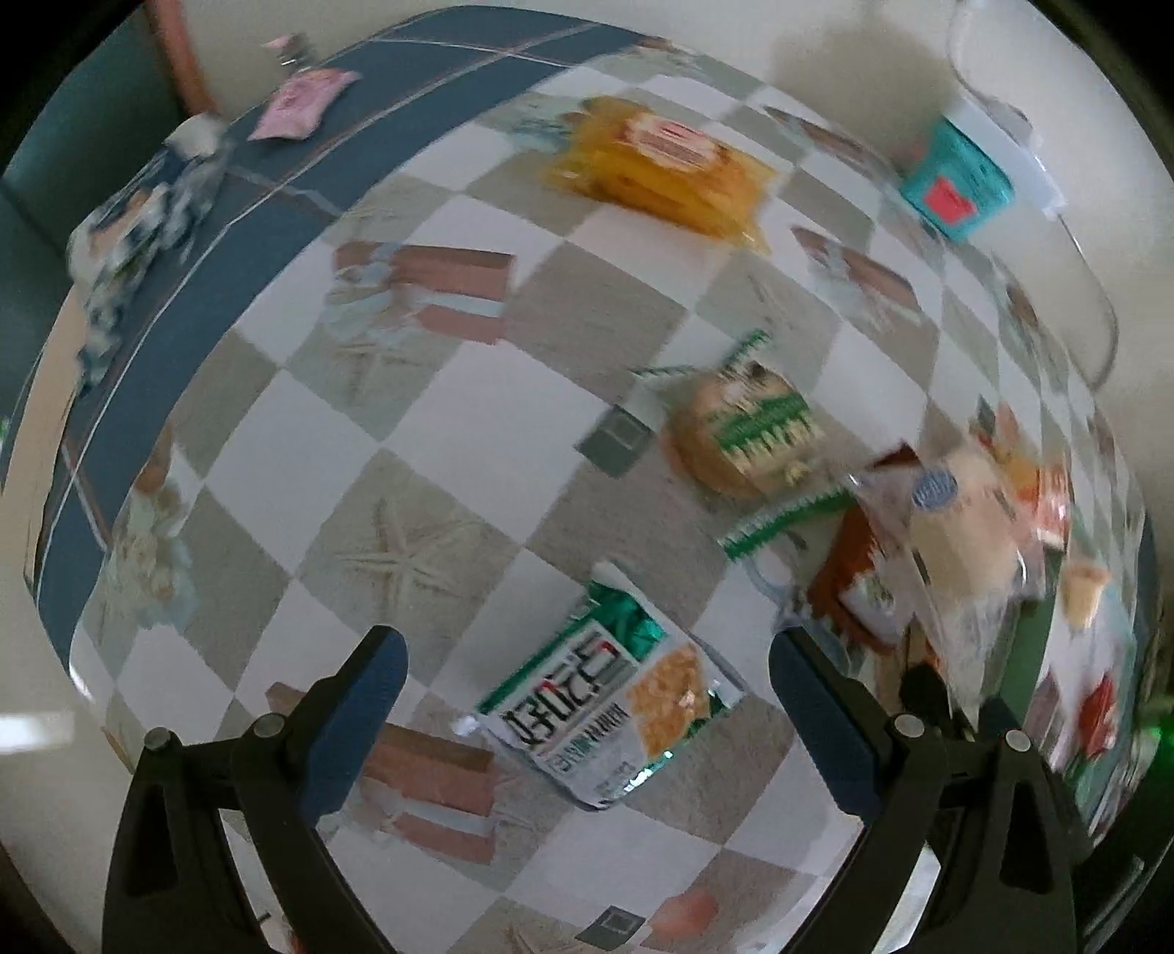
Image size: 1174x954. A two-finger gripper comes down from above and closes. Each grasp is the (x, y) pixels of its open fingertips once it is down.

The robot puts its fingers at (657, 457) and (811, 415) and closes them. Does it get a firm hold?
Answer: Yes

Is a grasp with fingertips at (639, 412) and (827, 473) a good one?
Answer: No

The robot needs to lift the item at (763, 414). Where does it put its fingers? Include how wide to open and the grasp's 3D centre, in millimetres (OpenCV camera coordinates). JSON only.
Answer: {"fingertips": [[646, 473], [810, 395]], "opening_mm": 85, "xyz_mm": [59, -29, 166]}

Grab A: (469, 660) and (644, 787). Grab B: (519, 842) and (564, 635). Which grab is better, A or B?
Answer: A

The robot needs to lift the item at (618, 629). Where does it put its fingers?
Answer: [[508, 780], [691, 603]]

